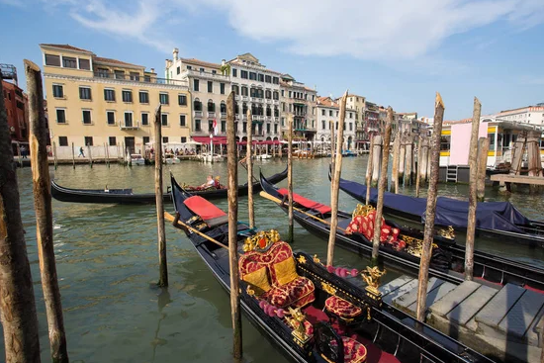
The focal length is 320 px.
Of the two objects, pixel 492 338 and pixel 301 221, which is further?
pixel 301 221

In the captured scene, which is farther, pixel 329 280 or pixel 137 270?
pixel 137 270

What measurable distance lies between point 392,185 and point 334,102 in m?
36.6

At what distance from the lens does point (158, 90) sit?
89.9 feet

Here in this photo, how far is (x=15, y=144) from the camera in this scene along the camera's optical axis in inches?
942

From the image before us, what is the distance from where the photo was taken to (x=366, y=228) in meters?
5.67

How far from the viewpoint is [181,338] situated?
144 inches

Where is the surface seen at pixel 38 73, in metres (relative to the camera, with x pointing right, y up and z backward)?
(-1.33, 0.61, -1.86)

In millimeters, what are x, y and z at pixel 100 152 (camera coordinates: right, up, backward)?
(-13285, 2220, -25185)

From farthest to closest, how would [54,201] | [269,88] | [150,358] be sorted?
[269,88], [54,201], [150,358]

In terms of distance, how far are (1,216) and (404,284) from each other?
4295 mm

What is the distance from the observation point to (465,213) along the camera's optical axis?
21.4ft

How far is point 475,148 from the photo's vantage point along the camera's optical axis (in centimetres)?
461

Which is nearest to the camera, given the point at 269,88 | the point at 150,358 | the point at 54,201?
the point at 150,358

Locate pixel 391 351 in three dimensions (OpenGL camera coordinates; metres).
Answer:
(1.12, -1.60, -2.97)

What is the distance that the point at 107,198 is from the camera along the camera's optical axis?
31.7 feet

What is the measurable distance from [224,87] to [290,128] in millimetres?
26338

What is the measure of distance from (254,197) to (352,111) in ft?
124

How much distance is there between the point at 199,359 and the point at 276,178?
8.54m

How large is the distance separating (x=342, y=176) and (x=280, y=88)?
20126 millimetres

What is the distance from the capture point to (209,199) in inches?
436

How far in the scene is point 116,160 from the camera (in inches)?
1001

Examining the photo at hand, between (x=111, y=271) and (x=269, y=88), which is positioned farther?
(x=269, y=88)
